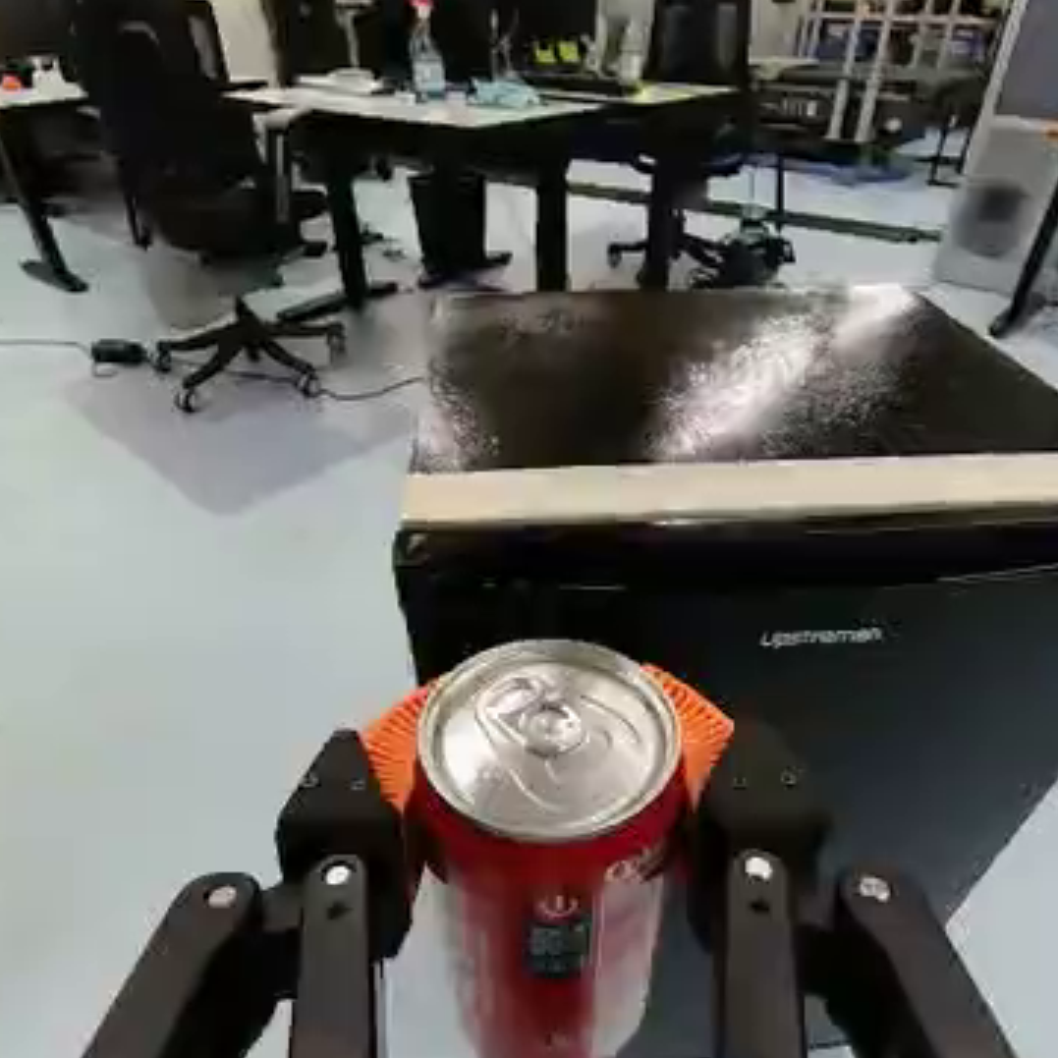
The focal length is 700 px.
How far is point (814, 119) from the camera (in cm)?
492.5
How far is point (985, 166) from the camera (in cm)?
294.1
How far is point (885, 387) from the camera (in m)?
0.518
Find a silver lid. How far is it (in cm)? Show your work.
Pixel: (543, 738)
Edges: (419, 741), (679, 741)
Apparent span = 679 - 419 = 260 px
Actual span ~ 5.5 cm
Distance = focal length * actual span / apparent span = 700 * 5.5 / 260 = 14.8 cm
